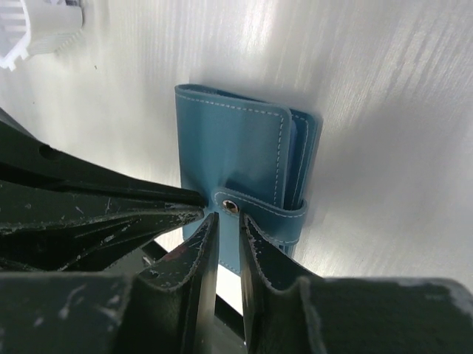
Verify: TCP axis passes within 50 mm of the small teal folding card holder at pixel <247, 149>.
yes
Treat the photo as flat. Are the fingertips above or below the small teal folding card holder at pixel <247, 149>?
below
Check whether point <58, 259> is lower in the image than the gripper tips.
yes
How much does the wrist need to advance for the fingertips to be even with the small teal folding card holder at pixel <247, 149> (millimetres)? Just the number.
19
